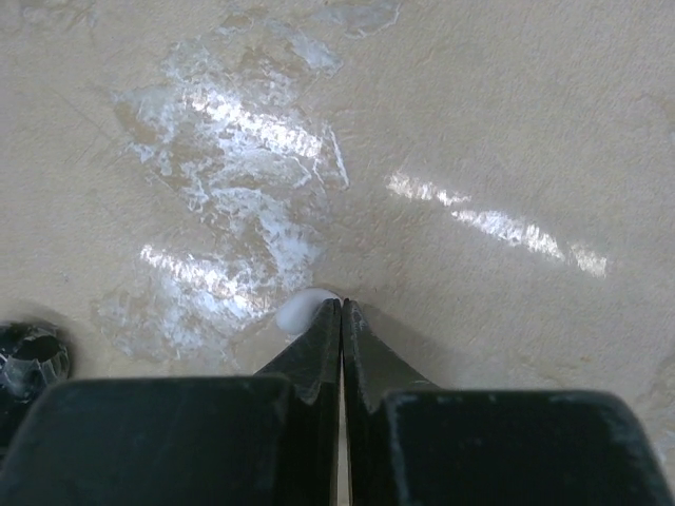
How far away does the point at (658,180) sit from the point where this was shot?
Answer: 13.8 centimeters
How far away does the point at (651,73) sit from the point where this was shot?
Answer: 13.6 centimeters
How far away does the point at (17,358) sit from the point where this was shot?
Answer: 15.1 centimeters
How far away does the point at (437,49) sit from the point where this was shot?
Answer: 14.5 centimeters
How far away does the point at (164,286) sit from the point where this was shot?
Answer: 16.5 centimeters
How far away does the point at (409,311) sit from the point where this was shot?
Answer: 15.3 centimeters
